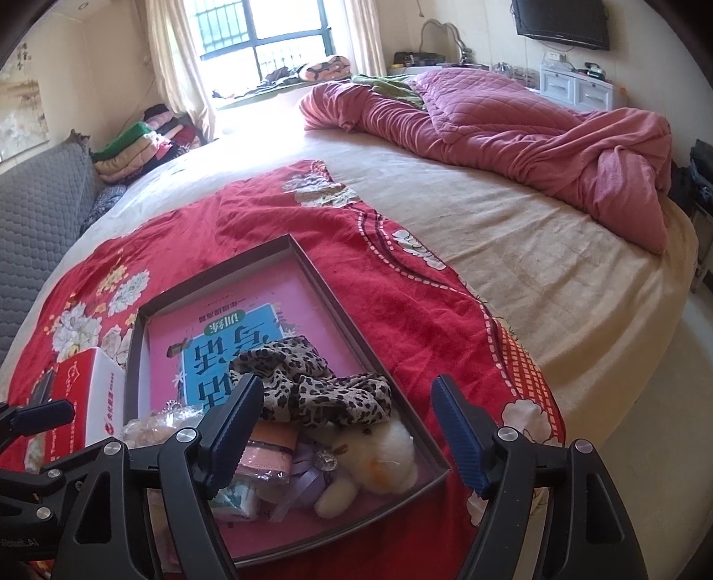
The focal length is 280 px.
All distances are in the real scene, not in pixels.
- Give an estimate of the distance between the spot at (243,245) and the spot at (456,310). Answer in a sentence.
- It comes to 12.2 in.
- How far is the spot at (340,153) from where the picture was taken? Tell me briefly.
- Approximately 26.6 in.
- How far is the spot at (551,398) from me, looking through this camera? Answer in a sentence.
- It's about 6.6 in away.
